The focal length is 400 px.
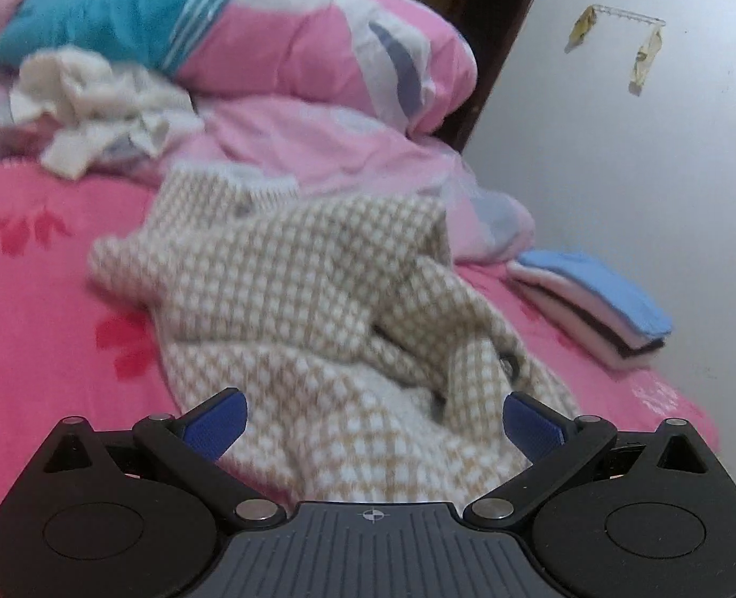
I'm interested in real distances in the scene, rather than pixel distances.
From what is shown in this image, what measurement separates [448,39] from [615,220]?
3.500 feet

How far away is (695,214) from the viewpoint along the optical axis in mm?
1034

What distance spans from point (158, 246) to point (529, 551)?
0.992ft

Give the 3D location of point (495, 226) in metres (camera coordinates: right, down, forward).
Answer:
(0.262, -0.148, 0.777)

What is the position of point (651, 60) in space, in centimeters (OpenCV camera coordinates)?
(118.2, -100.6, 111.0)

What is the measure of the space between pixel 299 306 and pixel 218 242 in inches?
2.96

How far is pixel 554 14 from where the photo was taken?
1.518m

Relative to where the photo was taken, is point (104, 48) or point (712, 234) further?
point (712, 234)

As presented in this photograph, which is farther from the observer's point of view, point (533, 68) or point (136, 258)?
point (533, 68)

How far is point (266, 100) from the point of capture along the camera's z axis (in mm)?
648

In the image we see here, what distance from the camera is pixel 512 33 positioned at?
1.794 meters

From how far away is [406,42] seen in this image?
666 millimetres

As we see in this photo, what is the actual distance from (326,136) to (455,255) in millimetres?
310

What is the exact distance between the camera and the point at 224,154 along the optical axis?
57.5 centimetres

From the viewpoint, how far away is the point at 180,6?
19.01 inches

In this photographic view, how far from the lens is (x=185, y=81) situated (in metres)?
0.597

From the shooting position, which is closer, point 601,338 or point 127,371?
point 127,371

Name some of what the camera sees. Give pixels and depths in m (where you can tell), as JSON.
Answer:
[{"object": "crumpled tan-and-white checked sweater", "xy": [310, 291]}, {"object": "pink flowered sheet", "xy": [27, 323]}, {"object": "heaped pink quilt", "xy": [320, 72], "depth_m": 0.644}]
